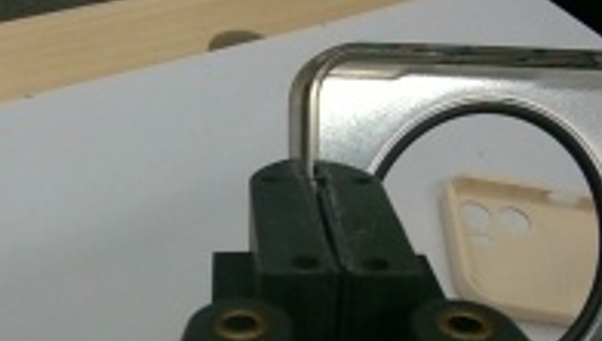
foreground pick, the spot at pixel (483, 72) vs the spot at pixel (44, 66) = spot at pixel (483, 72)
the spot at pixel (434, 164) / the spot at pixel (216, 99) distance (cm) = 12.6
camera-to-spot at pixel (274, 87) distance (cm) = 39.2
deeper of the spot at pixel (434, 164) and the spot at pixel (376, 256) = spot at pixel (434, 164)
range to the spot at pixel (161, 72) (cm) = 38.1
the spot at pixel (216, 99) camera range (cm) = 37.4
